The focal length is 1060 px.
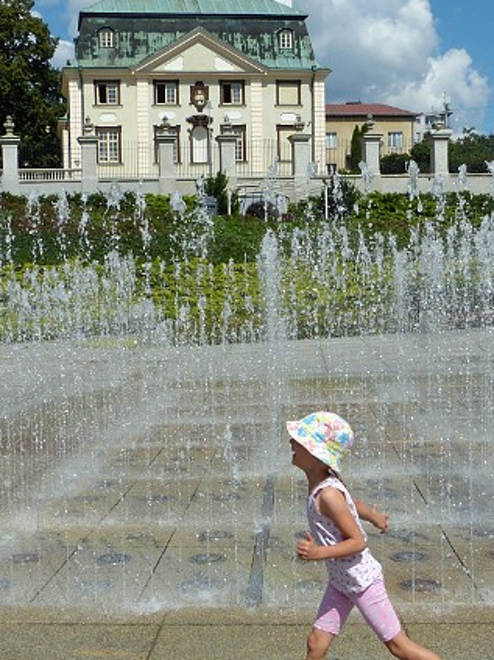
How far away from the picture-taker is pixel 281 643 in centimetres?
463

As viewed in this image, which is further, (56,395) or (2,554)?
(56,395)

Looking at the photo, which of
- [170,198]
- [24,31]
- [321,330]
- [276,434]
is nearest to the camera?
[276,434]

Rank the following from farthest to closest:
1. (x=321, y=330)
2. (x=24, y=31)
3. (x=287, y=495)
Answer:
(x=24, y=31), (x=321, y=330), (x=287, y=495)

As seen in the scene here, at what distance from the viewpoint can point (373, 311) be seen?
2667cm

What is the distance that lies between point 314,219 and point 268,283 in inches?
335

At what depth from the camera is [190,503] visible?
7.37 metres

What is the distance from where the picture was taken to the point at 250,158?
57.2 meters

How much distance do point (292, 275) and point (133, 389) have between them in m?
16.4

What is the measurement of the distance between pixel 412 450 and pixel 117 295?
20.9 m

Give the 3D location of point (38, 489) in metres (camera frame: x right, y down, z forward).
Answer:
(-1.57, 1.20, 7.93)

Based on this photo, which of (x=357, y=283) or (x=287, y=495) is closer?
(x=287, y=495)

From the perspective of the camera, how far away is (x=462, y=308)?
1060 inches

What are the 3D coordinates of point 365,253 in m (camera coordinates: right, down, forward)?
(3.63, -2.34, 32.58)

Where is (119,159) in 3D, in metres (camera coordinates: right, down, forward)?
(-6.76, -8.97, 56.45)

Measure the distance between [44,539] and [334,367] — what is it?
34.3ft

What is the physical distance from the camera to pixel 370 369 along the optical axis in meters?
16.2

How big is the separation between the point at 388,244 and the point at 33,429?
2398 cm

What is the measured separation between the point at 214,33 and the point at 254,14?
9.15 ft

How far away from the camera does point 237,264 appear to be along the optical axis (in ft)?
101

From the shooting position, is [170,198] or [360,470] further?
[170,198]

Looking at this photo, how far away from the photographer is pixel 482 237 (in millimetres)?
35671

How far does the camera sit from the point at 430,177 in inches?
1527
